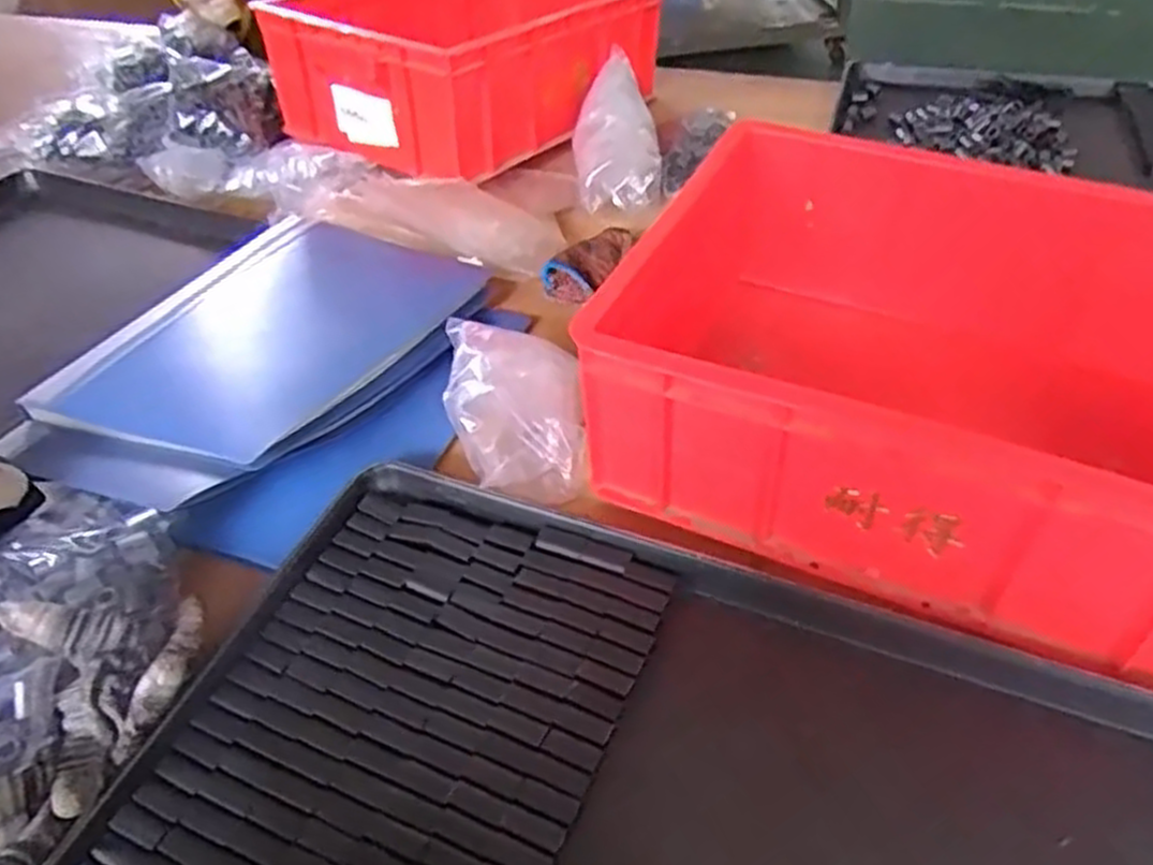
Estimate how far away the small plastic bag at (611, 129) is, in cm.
89.5
